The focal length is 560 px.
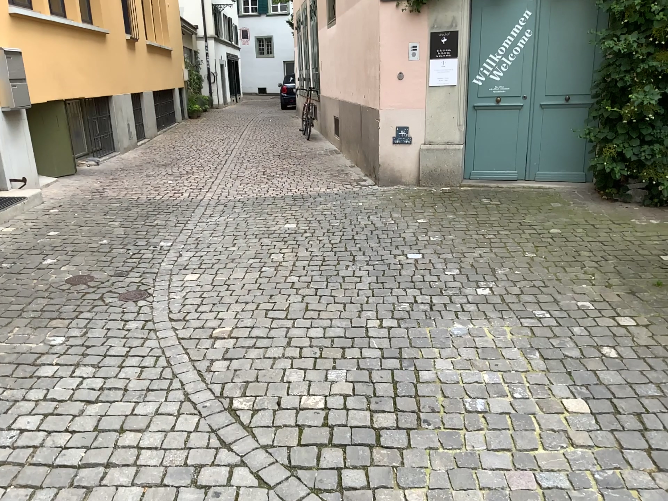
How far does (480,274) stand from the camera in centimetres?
393

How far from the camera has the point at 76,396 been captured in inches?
102

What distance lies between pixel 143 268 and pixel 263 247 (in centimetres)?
97

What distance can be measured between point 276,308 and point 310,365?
73cm

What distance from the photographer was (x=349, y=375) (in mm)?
2748

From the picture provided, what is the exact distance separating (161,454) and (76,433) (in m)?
0.41

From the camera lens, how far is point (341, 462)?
2172 mm

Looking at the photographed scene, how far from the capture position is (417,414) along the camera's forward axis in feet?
8.03

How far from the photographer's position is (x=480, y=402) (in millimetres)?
2520

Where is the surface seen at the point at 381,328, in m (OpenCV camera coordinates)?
(0.30, 0.45, 3.21)

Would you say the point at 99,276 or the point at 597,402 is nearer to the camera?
the point at 597,402

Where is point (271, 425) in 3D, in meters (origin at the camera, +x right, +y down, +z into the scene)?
(-0.25, 0.75, 2.40)

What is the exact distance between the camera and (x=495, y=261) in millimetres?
4148

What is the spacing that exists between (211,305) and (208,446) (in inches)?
55.5

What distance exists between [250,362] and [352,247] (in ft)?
6.15

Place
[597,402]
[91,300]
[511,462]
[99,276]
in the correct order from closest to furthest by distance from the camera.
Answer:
[511,462], [597,402], [91,300], [99,276]

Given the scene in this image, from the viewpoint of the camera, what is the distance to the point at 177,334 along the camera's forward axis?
10.5 feet

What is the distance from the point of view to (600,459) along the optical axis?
215 cm

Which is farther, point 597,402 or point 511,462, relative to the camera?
point 597,402

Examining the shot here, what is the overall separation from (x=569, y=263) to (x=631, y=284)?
1.59ft

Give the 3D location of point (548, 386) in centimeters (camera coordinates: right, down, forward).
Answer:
(103, 64, 261)

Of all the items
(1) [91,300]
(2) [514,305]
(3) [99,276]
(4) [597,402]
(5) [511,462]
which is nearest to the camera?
(5) [511,462]

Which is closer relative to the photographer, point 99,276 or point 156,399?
point 156,399
